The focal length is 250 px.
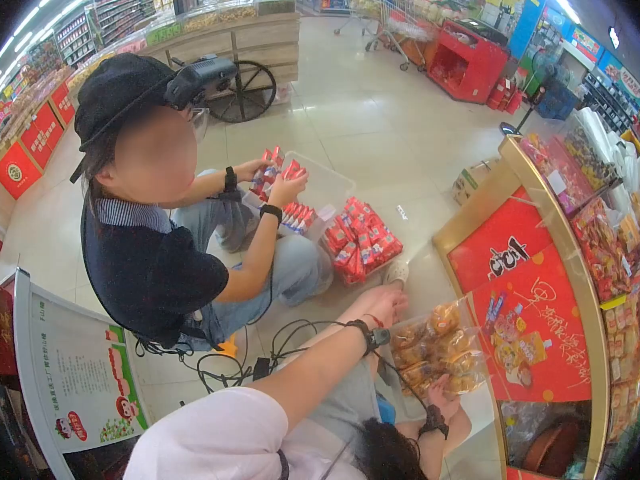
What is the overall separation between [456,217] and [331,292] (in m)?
0.740

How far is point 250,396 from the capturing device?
185mm

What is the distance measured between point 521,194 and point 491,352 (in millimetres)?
765

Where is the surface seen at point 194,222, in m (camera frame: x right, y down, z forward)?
(-0.381, -0.052, 0.680)

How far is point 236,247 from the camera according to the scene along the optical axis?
1114 mm

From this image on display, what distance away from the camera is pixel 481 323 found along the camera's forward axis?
3.091 feet

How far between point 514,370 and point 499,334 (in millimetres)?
205

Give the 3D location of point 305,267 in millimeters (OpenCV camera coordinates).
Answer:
(-38, 72, 640)

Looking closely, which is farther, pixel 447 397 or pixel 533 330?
pixel 533 330

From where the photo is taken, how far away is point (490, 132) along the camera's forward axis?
2.019 m

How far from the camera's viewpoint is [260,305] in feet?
1.991

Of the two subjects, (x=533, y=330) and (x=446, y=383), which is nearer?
(x=446, y=383)

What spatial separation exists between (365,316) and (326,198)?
0.572 metres

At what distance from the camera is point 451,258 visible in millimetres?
1146

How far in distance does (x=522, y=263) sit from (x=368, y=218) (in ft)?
2.272

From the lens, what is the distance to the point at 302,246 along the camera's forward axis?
62.4cm

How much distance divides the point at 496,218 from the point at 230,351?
3.890 feet

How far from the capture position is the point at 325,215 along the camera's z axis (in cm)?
97.4

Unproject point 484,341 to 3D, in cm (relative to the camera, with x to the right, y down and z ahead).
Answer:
(79.6, 49.4, 92.4)

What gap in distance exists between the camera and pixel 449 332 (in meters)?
0.633
